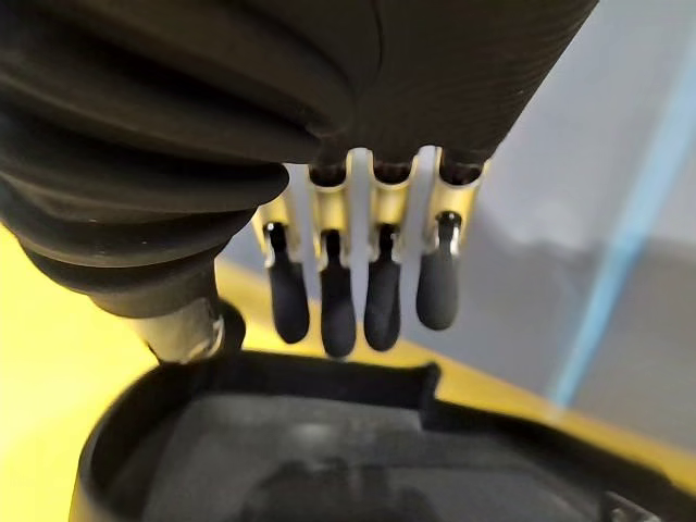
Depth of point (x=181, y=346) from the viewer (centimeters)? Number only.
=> 15.1
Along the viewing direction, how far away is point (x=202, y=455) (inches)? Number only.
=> 6.1
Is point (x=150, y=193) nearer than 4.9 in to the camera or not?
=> yes
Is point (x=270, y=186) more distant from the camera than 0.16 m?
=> no
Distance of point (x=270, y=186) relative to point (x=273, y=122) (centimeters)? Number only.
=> 1.6
